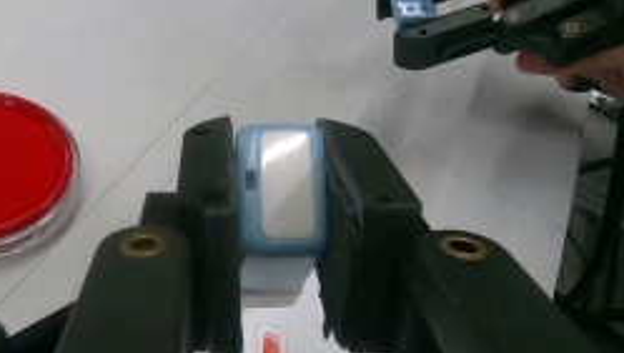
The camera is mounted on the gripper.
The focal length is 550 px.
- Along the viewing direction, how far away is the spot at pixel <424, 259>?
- It's about 7.9 centimeters away.
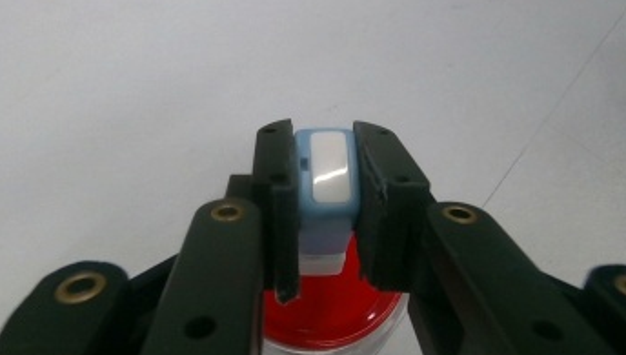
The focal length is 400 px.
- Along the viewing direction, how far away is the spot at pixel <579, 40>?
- It's about 26.5 centimeters away.
